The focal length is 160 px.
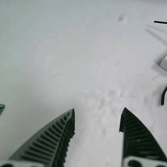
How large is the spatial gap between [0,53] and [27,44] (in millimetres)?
54

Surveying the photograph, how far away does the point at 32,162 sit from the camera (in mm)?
77

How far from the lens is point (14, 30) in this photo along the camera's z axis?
0.348 m

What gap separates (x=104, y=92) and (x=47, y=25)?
20.8cm

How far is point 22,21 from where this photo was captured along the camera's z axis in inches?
14.37

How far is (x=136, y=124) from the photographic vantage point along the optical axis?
0.106 m

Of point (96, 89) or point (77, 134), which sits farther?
point (96, 89)

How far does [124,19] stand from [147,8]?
2.61 inches

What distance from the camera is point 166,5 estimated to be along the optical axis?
35.3 centimetres

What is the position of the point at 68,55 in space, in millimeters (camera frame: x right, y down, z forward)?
(-29, -52, 292)

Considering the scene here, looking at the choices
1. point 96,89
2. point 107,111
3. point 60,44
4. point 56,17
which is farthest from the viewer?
point 56,17

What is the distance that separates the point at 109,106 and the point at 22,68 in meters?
0.167

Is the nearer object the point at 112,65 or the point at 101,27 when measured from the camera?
the point at 112,65

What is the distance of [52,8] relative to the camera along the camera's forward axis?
385 millimetres

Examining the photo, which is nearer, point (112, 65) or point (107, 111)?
point (107, 111)

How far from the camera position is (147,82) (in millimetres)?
247

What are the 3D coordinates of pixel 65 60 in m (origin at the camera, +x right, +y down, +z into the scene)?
(-0.033, -0.041, 0.286)

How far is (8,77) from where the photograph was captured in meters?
0.275

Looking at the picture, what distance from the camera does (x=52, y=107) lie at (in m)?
0.235

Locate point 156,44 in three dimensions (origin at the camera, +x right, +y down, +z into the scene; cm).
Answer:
(13.4, -7.3, 29.1)

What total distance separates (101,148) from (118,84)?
0.100m

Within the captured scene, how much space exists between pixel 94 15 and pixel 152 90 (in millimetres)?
216

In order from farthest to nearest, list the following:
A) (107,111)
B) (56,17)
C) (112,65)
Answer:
(56,17), (112,65), (107,111)
